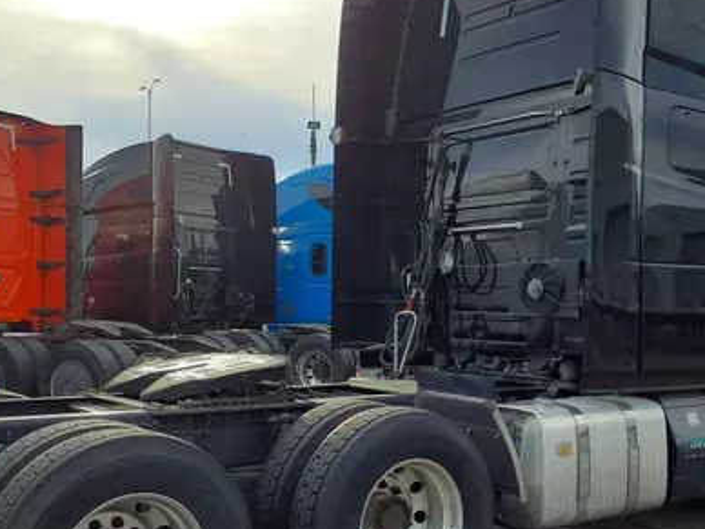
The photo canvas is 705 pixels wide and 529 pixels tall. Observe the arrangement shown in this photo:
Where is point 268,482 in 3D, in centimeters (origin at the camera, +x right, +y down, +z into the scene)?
(-38, 98, 444)

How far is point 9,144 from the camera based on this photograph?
11.7 meters

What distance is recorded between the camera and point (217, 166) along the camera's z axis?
48.5ft

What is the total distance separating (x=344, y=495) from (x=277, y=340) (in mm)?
9838

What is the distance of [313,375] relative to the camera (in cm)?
1414

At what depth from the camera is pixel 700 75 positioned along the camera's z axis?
6015mm

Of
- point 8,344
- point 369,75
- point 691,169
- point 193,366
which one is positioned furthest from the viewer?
point 8,344

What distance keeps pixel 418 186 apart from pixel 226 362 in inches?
98.5

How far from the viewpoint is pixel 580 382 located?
5.63 m

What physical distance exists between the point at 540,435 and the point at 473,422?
0.44 meters

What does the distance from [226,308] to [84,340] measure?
11.9 ft

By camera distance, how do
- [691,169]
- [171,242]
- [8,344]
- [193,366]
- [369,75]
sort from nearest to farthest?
[193,366] → [691,169] → [369,75] → [8,344] → [171,242]

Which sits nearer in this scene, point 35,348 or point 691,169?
point 691,169

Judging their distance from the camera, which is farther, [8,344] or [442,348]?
[8,344]

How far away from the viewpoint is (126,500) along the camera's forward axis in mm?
3717

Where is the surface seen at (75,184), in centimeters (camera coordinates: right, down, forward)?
(-326, -94, 1191)

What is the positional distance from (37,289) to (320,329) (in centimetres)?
432

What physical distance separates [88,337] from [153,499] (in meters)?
8.99

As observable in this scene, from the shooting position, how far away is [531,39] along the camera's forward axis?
6.19m

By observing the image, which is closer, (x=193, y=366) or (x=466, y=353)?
(x=193, y=366)

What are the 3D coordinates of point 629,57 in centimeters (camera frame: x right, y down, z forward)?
(154, -115, 553)

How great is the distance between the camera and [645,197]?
5.63m

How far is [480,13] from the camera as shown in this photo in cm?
660
